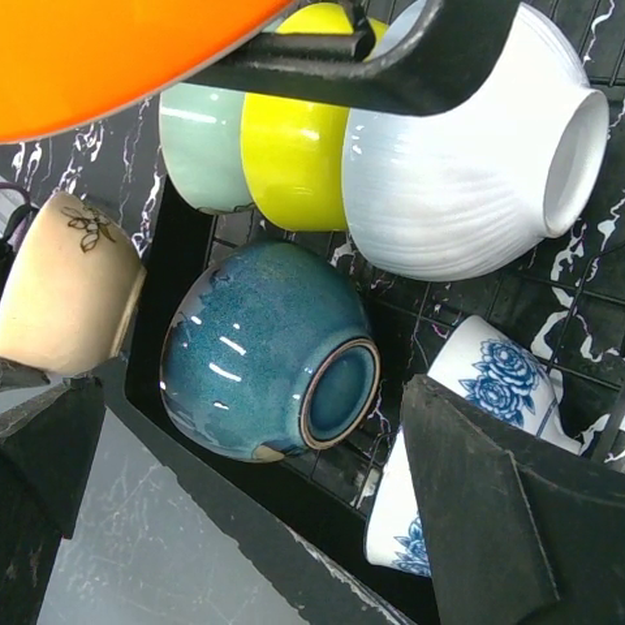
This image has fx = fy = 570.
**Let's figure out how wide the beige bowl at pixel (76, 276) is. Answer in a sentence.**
It's about 2.7 in across.

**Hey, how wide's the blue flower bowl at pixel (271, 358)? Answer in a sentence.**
My estimate is 4.1 in.

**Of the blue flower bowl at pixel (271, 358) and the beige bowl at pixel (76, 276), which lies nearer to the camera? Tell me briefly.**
Should be the blue flower bowl.

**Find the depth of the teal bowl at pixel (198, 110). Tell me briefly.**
Approximately 10.9 in.

